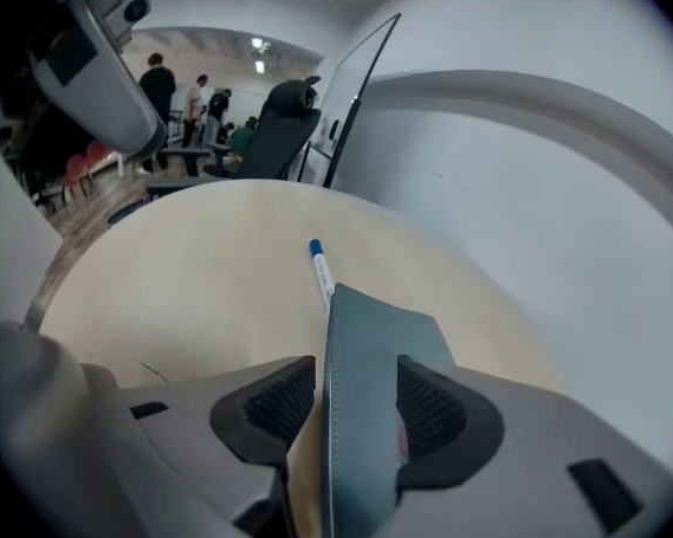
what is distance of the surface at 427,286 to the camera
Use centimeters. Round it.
29
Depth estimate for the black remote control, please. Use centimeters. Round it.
Can't see any black remote control.
